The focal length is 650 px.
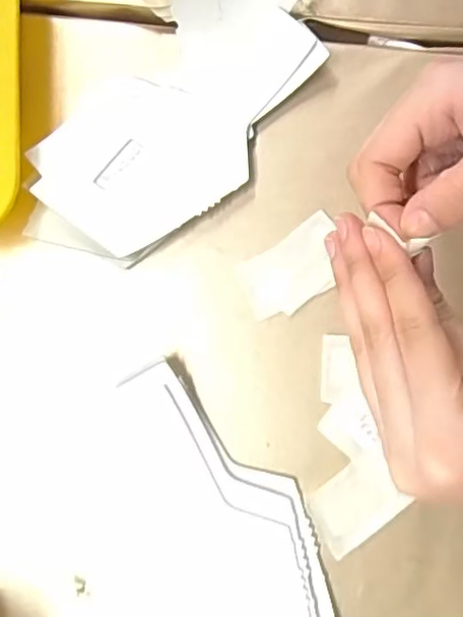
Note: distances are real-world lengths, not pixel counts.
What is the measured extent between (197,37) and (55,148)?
0.109 metres

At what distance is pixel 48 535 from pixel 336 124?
0.922 feet

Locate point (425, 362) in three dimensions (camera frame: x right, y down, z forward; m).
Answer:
(0.069, 0.017, 0.233)

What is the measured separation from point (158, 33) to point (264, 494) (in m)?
0.285

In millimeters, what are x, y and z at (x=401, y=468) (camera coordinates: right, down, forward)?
(61, 53, 244)

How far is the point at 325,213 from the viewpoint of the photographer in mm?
386

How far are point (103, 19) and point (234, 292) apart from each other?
20.2cm

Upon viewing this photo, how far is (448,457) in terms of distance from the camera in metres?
0.226

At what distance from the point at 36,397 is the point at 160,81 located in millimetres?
198

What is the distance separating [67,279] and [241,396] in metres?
0.125

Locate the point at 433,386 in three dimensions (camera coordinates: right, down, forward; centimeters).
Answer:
(7.0, 2.5, 23.1)

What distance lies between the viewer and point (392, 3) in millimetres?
381

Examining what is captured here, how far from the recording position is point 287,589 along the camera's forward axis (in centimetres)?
37.9

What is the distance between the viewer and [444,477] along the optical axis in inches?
8.92

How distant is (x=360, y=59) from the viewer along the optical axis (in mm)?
388

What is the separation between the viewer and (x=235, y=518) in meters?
0.385

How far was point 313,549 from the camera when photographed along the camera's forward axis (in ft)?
1.253

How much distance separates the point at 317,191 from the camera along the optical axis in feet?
1.282
